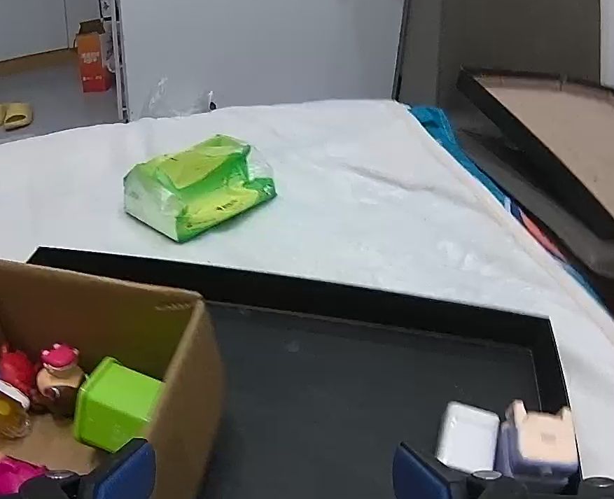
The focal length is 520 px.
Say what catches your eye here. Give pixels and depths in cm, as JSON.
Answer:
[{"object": "white charger", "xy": [468, 443], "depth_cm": 29.0}, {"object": "black tray", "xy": [364, 378], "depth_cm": 34.8}]

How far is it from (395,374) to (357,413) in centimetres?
4.5

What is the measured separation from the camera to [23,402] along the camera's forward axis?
0.271m

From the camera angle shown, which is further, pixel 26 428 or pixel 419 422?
pixel 419 422

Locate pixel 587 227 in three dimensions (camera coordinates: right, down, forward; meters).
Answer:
(0.345, -0.037, 0.574)

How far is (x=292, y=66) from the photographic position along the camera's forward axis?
163.3cm

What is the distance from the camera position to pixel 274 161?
0.607 metres

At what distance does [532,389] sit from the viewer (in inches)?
13.75

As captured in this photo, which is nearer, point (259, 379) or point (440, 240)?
point (259, 379)

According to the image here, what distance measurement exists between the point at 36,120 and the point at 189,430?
6.374 feet

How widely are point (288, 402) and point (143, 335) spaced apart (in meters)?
0.108

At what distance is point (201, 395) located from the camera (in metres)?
0.246

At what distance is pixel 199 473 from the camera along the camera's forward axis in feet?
0.806

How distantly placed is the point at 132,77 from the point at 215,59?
26.2 cm

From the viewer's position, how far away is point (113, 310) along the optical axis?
0.882 ft

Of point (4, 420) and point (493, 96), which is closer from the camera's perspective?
point (4, 420)

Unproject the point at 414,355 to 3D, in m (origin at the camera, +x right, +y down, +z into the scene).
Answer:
(0.079, 0.076, 0.367)

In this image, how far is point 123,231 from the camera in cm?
48.1
